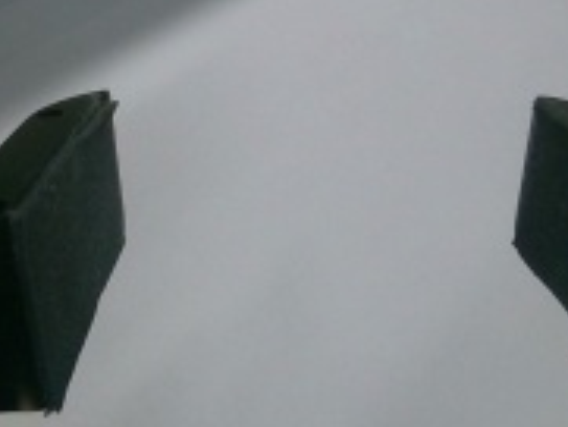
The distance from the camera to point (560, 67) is 29.2 cm.
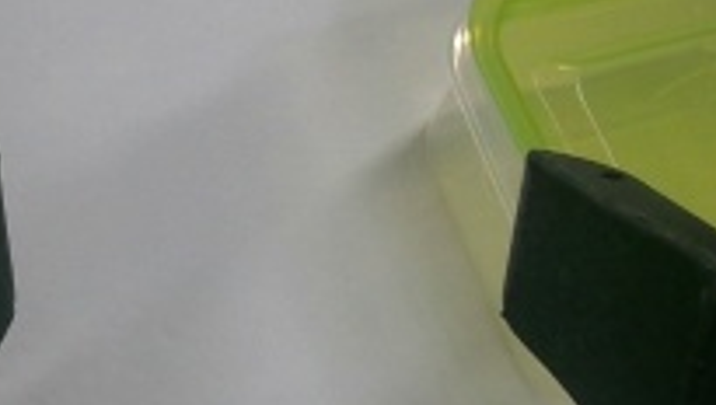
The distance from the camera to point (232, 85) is 19.6 cm.
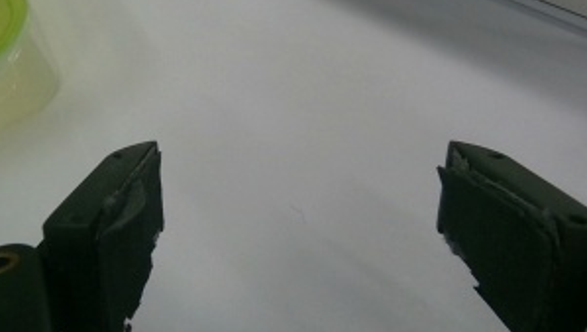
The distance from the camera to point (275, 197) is 17.3 cm.
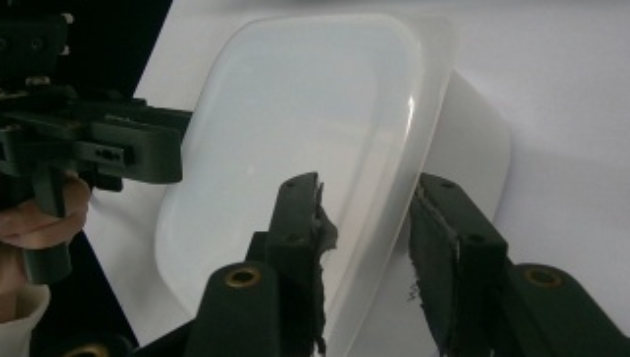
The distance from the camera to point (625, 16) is 13.3 cm.
